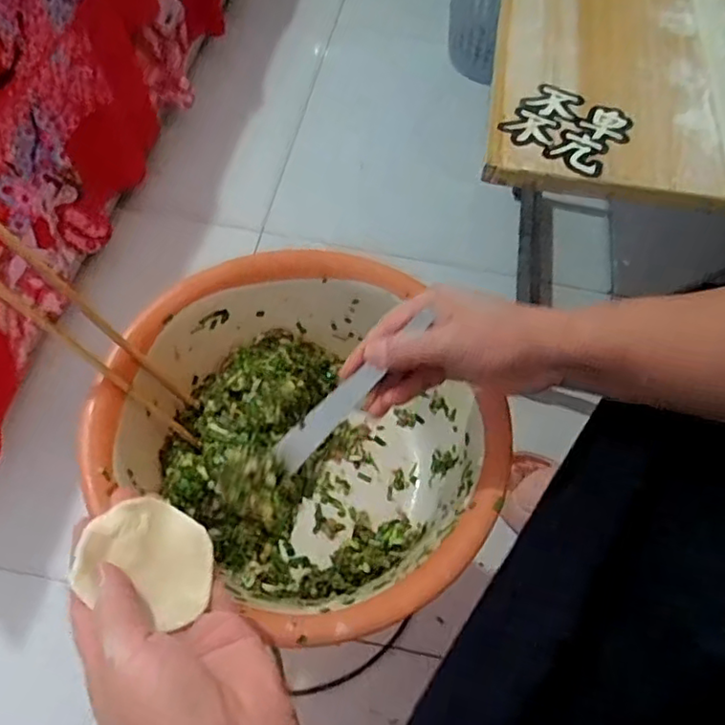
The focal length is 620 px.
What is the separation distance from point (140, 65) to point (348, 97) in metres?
0.72

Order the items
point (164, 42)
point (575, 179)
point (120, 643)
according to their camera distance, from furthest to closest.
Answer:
1. point (164, 42)
2. point (575, 179)
3. point (120, 643)

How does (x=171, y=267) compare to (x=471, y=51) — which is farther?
(x=471, y=51)

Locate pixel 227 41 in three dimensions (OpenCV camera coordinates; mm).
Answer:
(-319, -757, 1459)

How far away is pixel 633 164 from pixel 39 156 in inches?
27.76

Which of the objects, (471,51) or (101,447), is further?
(471,51)

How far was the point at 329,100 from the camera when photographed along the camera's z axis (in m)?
1.59

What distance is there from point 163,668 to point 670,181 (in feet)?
1.32

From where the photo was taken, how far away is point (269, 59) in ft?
5.01

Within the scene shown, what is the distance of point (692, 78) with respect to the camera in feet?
1.50

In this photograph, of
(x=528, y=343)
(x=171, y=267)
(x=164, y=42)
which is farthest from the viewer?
(x=171, y=267)

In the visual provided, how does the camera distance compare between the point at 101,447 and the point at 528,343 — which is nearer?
the point at 528,343

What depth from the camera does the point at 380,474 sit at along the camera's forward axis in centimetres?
52.8

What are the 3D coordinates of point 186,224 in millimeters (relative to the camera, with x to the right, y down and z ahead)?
(-310, -243, 1086)

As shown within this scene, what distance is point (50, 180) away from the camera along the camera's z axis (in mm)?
804

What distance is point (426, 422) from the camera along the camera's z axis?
537 millimetres

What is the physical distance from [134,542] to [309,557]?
0.21 m

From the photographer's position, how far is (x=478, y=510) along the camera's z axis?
41.1 centimetres

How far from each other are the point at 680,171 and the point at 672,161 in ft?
0.04

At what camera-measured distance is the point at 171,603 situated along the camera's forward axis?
0.30m

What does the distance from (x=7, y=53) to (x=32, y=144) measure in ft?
0.34

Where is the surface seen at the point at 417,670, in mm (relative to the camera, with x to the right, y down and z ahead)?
(65, 367, 737)

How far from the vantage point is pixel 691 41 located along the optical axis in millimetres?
478
